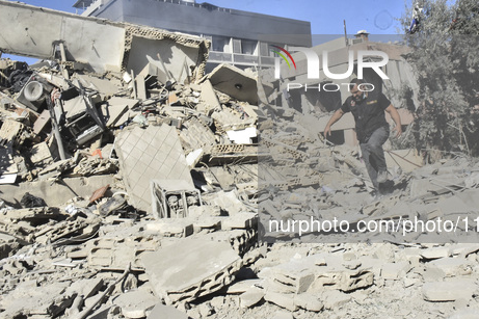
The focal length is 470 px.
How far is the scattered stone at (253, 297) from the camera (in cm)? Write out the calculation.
Edges: (239, 306), (263, 290)
True size ≈ 28.3 cm
Size in pixels = √((263 − 239)² + (306 − 290)²) = 29 px
Depth = focal length × true size / size in pixels = 470 × 28.3 / 29 = 458.7 cm
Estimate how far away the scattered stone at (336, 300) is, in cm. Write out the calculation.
Edges: (323, 304), (350, 295)
True size ≈ 27.8 cm
Size in pixels = √((350 − 323)² + (304 − 295)²) = 28 px
Depth = focal length × true size / size in pixels = 470 × 27.8 / 28 = 466.6 cm
